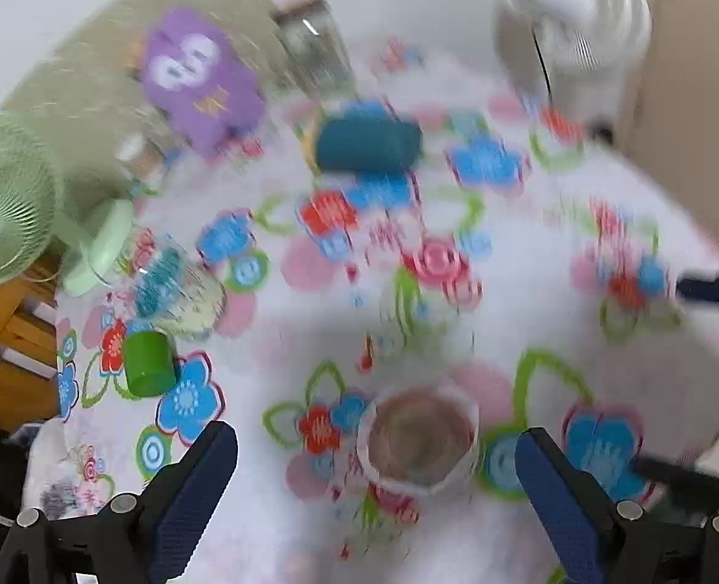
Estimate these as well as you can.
Which of the surface at <237, 404> and the surface at <606, 465> is the camera farther from? the surface at <237, 404>
Checking: how far is the surface at <606, 465> from the surface at <310, 94>? 56 cm
Of the surface at <232, 364> and the surface at <324, 213>, which one is farther from the camera? the surface at <324, 213>
